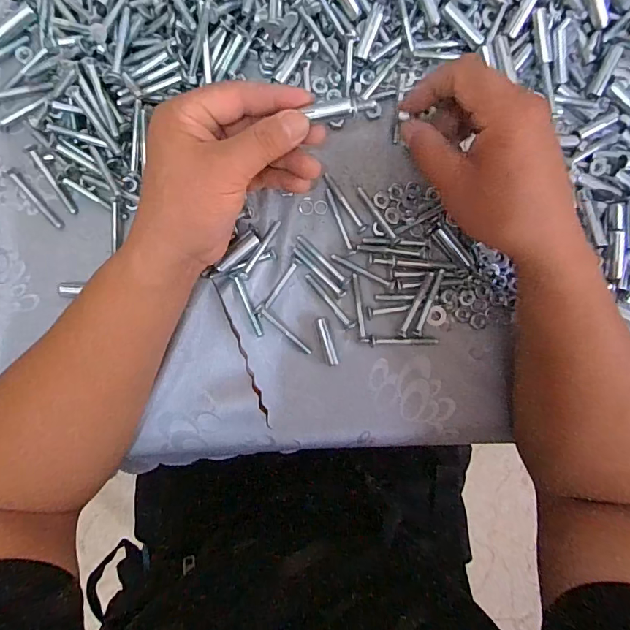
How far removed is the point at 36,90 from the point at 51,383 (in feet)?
0.75

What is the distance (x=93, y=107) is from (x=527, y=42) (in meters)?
0.34

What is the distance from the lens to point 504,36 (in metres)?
0.35

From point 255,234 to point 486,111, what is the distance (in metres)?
0.18

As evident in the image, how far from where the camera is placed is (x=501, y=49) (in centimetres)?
34.4

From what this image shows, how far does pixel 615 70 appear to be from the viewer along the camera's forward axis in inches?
14.48

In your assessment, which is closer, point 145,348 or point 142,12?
point 145,348

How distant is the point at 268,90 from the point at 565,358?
0.26 metres

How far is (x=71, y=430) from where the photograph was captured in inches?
10.74

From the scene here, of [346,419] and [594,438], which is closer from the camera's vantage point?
[594,438]

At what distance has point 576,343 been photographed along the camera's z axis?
0.29 m

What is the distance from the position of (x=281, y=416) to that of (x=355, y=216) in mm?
173

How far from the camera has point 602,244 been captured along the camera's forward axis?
0.35 m

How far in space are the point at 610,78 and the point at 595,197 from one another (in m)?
0.10

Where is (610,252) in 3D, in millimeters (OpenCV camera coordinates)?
(239, -51, 355)

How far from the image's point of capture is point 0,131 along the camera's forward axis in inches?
13.14

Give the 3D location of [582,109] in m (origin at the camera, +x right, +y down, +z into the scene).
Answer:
(0.222, -0.171, 0.365)

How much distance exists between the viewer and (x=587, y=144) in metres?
0.36

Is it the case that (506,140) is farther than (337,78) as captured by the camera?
No

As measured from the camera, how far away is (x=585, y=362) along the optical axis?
0.29m

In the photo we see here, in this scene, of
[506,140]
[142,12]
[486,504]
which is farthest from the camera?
[486,504]

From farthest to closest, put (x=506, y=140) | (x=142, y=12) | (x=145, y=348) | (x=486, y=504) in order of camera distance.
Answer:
(x=486, y=504), (x=142, y=12), (x=145, y=348), (x=506, y=140)

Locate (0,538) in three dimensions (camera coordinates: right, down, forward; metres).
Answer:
(-0.190, 0.135, 0.264)
